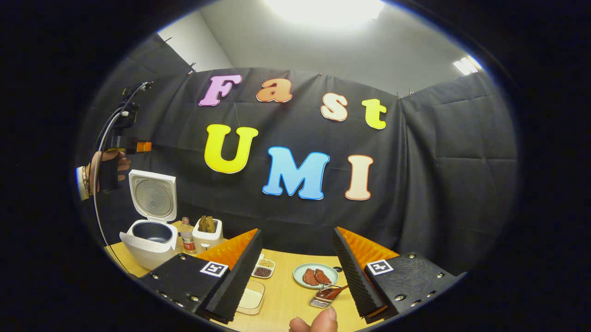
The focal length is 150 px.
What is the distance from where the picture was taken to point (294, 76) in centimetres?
86.7

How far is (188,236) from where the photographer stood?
1.422ft

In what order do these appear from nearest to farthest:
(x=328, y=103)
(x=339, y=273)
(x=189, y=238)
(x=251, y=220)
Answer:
(x=189, y=238), (x=339, y=273), (x=251, y=220), (x=328, y=103)

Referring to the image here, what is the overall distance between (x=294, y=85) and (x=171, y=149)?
3.160 ft

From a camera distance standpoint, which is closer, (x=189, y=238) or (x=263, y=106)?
(x=189, y=238)

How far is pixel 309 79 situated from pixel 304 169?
0.732m

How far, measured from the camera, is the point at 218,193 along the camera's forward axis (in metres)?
0.768

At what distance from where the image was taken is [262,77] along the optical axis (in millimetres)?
835

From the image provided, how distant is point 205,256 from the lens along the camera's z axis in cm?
7.8

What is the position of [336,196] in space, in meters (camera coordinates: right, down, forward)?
(0.226, 0.176, 0.812)

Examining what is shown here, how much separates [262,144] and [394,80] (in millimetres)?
2865

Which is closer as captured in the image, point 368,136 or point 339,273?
point 339,273

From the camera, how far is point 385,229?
0.771m

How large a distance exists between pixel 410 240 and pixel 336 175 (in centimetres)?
64.1

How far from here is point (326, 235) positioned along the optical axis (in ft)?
2.583

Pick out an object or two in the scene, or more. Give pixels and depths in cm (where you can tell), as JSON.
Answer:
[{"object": "brown utensil", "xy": [328, 294]}, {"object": "light wooden bench", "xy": [286, 295]}, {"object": "white toaster", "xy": [208, 234], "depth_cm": 46.8}, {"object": "small bottle", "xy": [186, 236], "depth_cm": 42.9}, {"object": "white rice cooker", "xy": [151, 239]}]

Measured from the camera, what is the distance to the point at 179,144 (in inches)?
28.53

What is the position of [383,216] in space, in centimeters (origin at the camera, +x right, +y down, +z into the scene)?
(55.4, 34.1, 78.7)
